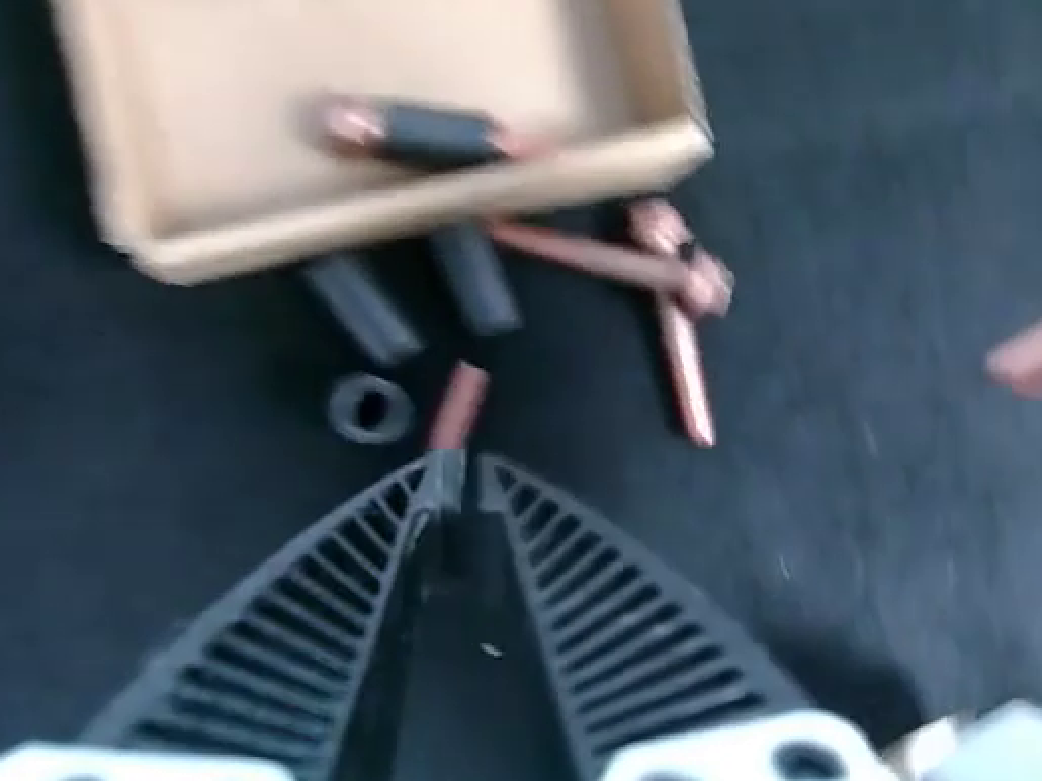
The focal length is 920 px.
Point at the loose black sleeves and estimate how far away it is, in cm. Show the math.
Location: (361, 306)
Endpoints: (323, 259), (406, 359)
Apparent span = √((406 - 323)² + (359 - 259)²) = 130 px
Physical span ≈ 3.7 cm
Depth = focal length × physical span / apparent span = 920 × 3.7 / 130 = 26.2 cm
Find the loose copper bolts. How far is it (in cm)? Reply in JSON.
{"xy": [684, 359], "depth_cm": 28.5}
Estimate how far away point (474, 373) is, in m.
0.28
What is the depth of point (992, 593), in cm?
29.9
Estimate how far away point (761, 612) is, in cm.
28.4
